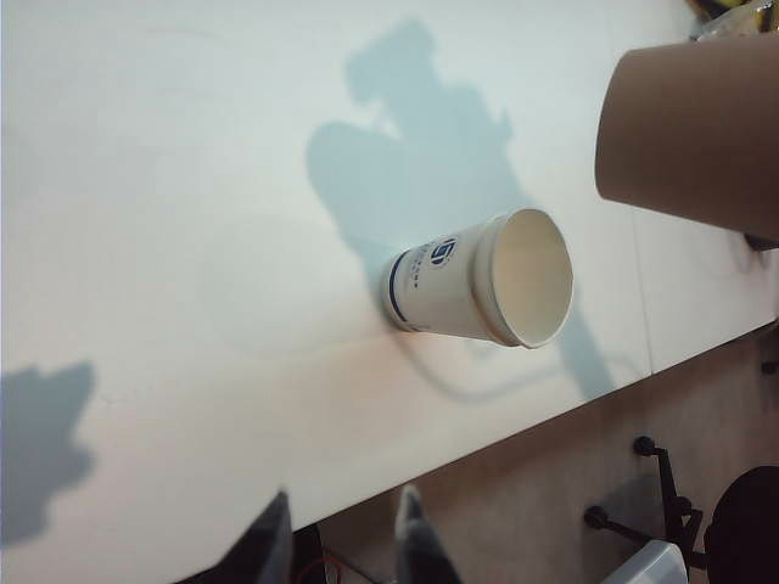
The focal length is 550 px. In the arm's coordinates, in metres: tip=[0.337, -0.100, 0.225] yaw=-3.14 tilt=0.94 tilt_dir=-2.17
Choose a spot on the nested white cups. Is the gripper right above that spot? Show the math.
Nested white cups: pixel (481, 293)
Going straight down, the gripper lands at: (101, 449)
Gap right in the picture ≈ 0.146 m
Gap up in the picture ≈ 0.080 m
Picture right, in the arm's axes = (cos(yaw), sin(yaw)) = (cos(-3.14), sin(-3.14)) = (-1.000, -0.002)
Picture up, in the arm's axes = (-sin(yaw), cos(yaw)) = (0.002, -1.000)
Move = gap right × picture right + gap up × picture up = 0.146 × (-1.000, -0.002) + 0.080 × (0.002, -1.000) = (-0.146, -0.080) m
New position = tip + move = (0.337, -0.100) + (-0.146, -0.080) = (0.191, -0.180) m
Length of the move = √((-0.146)² + (-0.080)²) = 0.166 m
Lined up (within 0.02 m)? 0.166 ≥ 0.02, so no
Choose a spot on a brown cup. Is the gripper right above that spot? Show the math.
Brown cup: pixel (694, 135)
Going straight down, the gripper lands at: (101, 449)
Gap right in the picture ≈ 0.108 m
Gap up in the picture ≈ 0.103 m
Picture right, in the arm's axes = (cos(yaw), sin(yaw)) = (cos(-3.14), sin(-3.14)) = (-1.000, -0.002)
Picture up, in the arm's axes = (-sin(yaw), cos(yaw)) = (0.002, -1.000)
Move = gap right × picture right + gap up × picture up = 0.108 × (-1.000, -0.002) + 0.103 × (0.002, -1.000) = (-0.108, -0.103) m
New position = tip + move = (0.337, -0.100) + (-0.108, -0.103) = (0.229, -0.203) m
Length of the move = √((-0.108)² + (-0.103)²) = 0.149 m
Lined up (within 0.02 m)? 0.149 ≥ 0.02, so no
